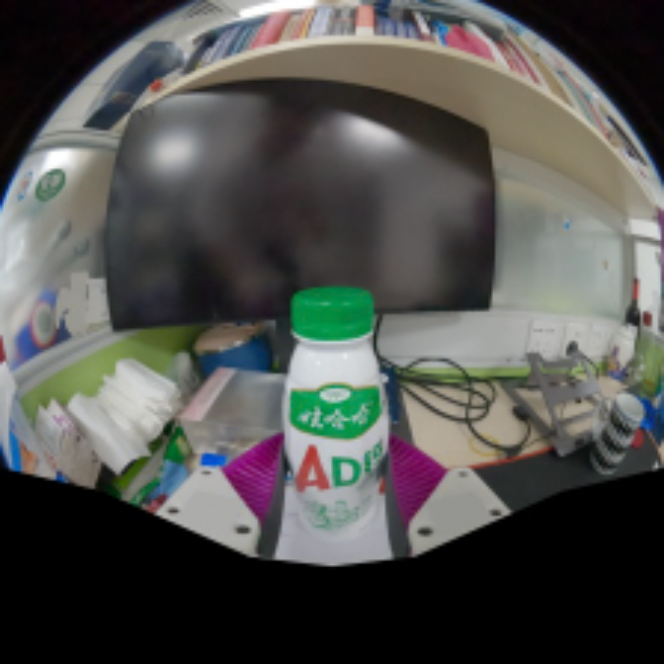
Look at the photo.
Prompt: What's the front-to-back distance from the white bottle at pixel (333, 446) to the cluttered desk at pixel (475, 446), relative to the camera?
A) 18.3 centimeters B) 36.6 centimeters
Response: A)

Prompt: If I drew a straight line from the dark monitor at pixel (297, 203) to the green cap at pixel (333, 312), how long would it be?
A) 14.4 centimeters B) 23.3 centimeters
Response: B)

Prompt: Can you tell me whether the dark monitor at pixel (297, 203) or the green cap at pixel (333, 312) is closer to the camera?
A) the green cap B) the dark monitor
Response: A)

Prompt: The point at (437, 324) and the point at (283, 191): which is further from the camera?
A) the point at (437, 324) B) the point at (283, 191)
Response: A)

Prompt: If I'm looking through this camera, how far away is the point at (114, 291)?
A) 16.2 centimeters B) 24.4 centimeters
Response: B)

